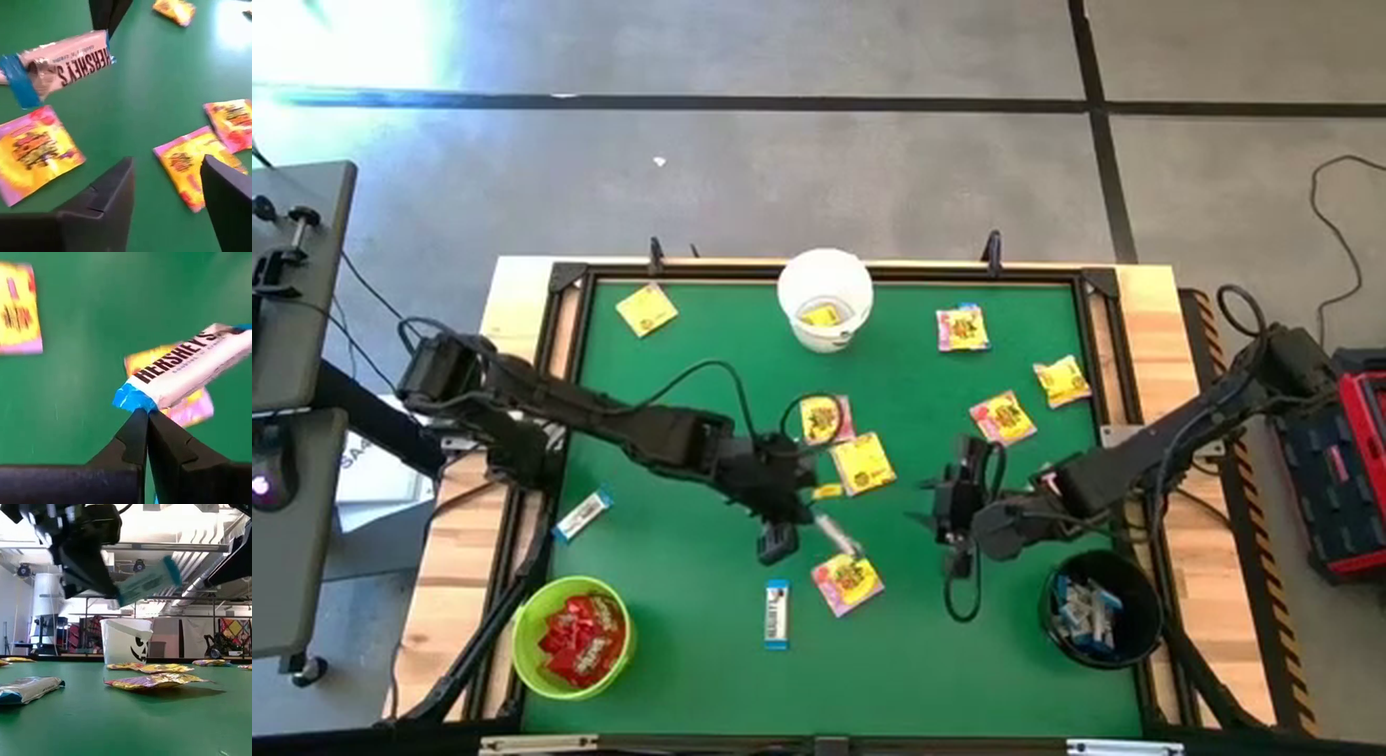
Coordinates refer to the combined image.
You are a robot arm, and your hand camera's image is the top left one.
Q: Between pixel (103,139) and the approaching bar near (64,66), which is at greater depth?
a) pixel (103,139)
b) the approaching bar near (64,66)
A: a) pixel (103,139)
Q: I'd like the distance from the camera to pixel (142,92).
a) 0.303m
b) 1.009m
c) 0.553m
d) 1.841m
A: a) 0.303m
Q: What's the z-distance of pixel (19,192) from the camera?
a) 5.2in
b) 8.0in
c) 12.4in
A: b) 8.0in
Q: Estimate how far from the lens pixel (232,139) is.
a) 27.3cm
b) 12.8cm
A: a) 27.3cm
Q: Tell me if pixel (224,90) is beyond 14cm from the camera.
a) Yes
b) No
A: a) Yes
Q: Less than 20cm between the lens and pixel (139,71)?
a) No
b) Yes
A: a) No
